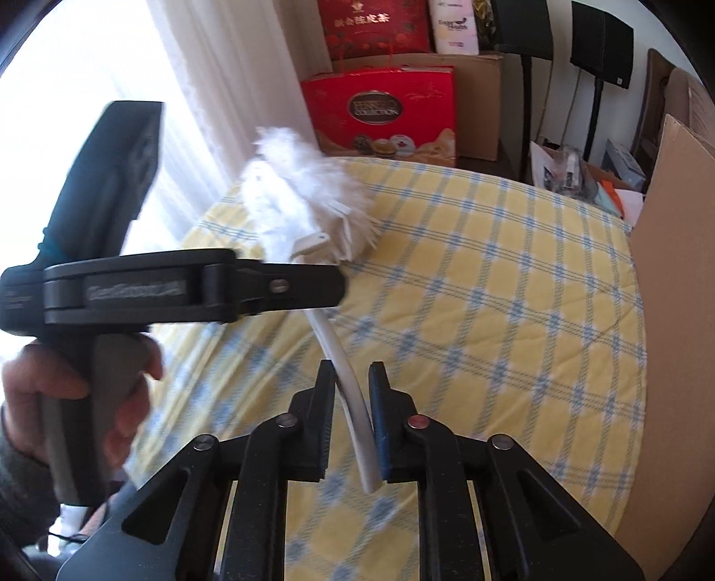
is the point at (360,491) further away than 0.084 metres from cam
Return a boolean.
true
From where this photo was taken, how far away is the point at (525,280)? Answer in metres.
About 0.165 metres from the camera.
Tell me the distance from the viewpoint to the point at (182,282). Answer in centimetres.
7.1 centimetres, roughly.
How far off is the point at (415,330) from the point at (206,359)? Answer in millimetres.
152 millimetres or so.
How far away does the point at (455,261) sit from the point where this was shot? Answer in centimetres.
It's roughly 18.7 centimetres from the lens.
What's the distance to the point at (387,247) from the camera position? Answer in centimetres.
The camera is 20.7 centimetres from the point at (387,247).
